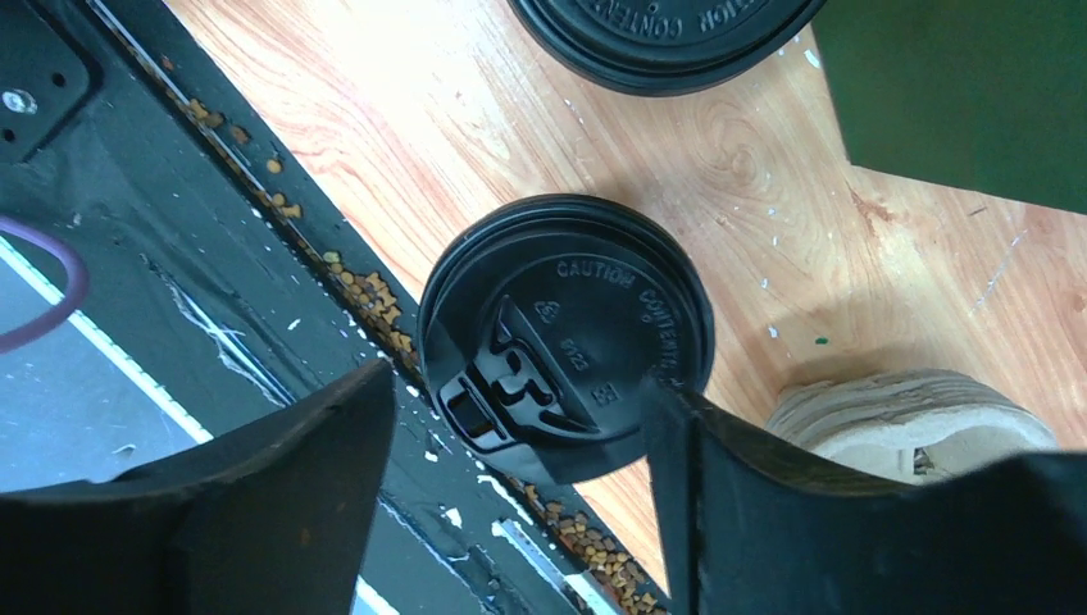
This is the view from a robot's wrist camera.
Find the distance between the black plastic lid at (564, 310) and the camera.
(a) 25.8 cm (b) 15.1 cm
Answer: b
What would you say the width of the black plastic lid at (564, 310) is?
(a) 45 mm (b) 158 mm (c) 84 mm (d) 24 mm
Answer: c
